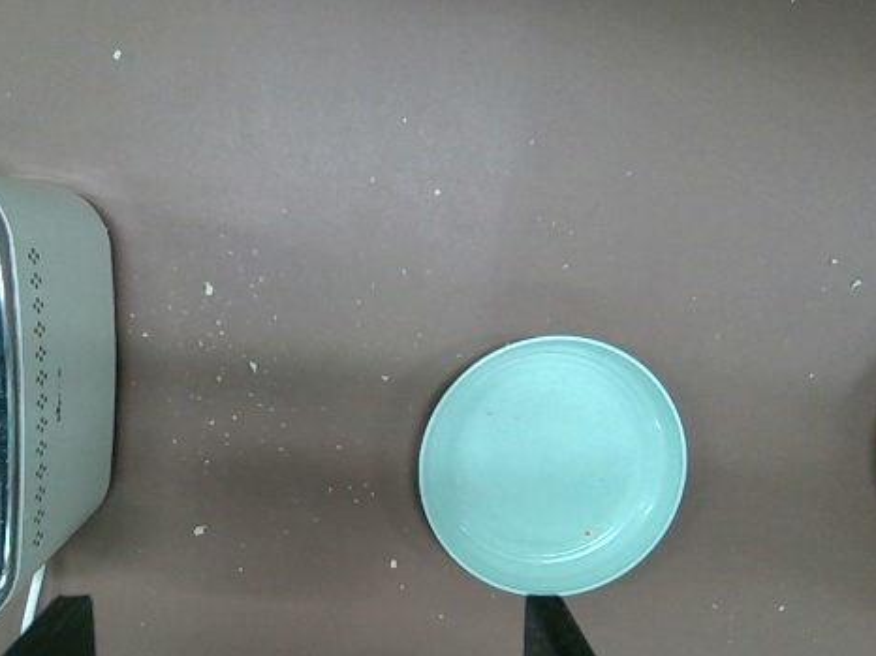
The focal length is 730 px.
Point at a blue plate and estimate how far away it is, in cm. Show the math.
Position in the image: (553, 444)
Endpoints: (420, 466), (685, 466)
Size in the image = 685 - 420 = 265 px
True size ≈ 19.8 cm
Depth = focal length · true size / size in the image = 730 · 19.8 / 265 = 54.5 cm
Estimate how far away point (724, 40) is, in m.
0.521
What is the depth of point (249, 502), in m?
0.556
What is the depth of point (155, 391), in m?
0.544
